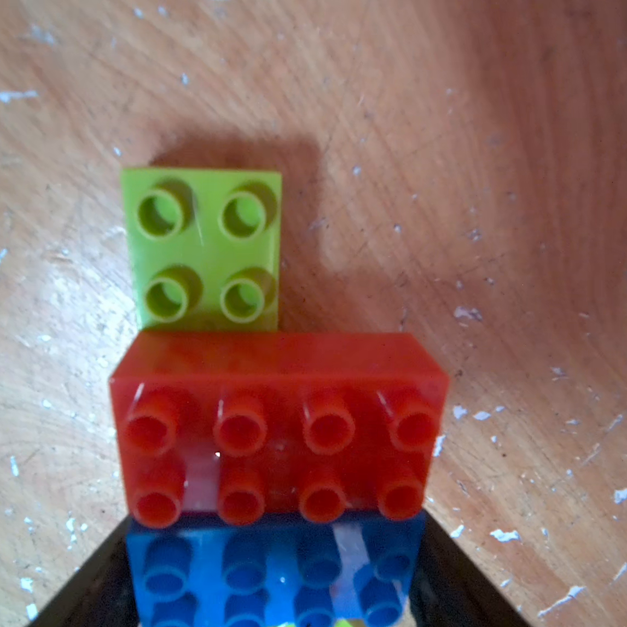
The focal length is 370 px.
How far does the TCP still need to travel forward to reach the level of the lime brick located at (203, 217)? about 1.3cm
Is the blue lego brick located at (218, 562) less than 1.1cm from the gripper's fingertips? no
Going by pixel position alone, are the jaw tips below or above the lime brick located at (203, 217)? below
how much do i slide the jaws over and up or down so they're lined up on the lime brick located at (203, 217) 1.6cm left, then 7.2cm up
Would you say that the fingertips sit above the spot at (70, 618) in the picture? yes
